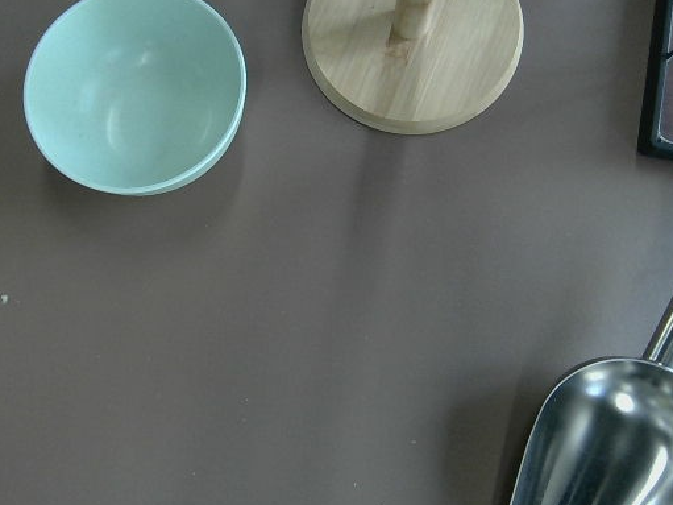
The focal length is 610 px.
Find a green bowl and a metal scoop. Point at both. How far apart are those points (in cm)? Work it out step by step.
Green bowl: pixel (136, 87), depth: about 41.2 cm
Metal scoop: pixel (614, 459), depth: about 34.1 cm
Difference across the image: about 36.7 cm
Depth difference = 41.2 - 34.1 = 7.1 cm
Total distance = sqrt(difference across the image^2 + depth difference^2) = sqrt(36.7^2 + 7.1^2) = 37.4 cm
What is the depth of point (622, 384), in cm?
34.6
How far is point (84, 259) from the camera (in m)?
0.402
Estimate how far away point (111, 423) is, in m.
0.380
